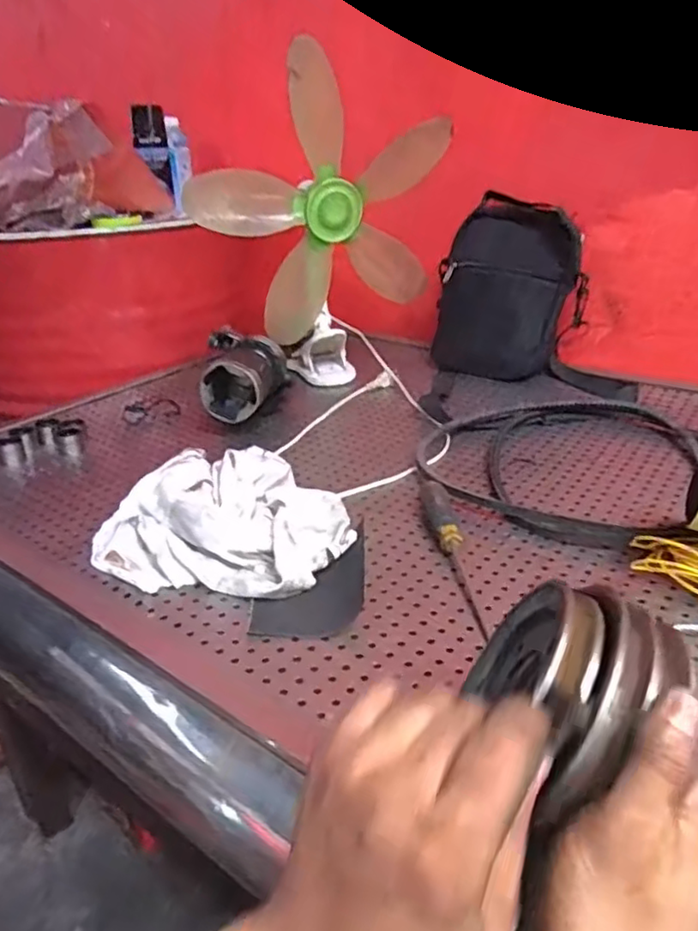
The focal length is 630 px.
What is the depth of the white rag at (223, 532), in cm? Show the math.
Edge pixels: (99, 529), (356, 540)
Actual span ≈ 25.4 cm
Apparent span = sqrt((356 - 99)^2 + (540 - 529)^2) = 257 px
Depth = focal length * actual span / apparent span = 630 * 25.4 / 257 = 62.3 cm
